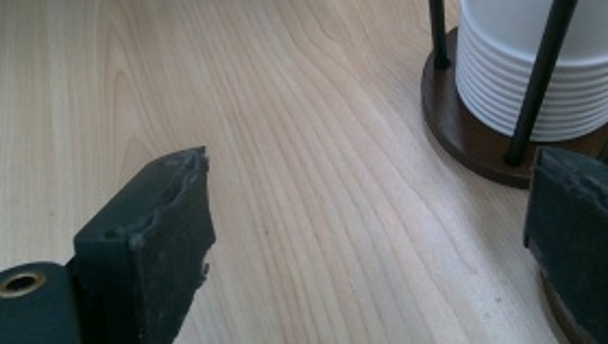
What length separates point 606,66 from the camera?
161 millimetres

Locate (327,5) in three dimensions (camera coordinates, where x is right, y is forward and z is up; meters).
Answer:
(0.016, 0.296, 0.106)

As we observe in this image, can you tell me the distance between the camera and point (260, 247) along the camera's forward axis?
22.1 centimetres

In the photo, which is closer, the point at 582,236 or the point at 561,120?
the point at 582,236

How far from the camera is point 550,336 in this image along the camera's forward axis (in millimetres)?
175

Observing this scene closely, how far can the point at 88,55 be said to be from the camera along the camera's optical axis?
12.69 inches

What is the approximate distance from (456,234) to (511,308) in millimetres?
36

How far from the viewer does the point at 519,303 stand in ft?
0.60

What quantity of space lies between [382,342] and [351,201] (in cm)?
6.4

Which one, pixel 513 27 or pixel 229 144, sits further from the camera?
pixel 229 144

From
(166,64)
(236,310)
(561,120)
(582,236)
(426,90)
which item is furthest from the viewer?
(166,64)

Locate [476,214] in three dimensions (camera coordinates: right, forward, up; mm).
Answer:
(76, 205, -19)

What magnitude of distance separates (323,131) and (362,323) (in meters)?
0.10

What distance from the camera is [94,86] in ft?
1.00

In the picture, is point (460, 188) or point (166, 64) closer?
point (460, 188)

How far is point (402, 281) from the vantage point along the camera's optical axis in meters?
0.20

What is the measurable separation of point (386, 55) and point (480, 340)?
15.7 centimetres

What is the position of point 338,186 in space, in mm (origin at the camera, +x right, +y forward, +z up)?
(17, 228, -7)

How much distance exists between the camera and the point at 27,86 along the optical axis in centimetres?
32.0

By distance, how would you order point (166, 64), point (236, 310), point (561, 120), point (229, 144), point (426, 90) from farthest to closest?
1. point (166, 64)
2. point (229, 144)
3. point (426, 90)
4. point (236, 310)
5. point (561, 120)

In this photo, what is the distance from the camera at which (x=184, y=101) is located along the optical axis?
28.0 centimetres
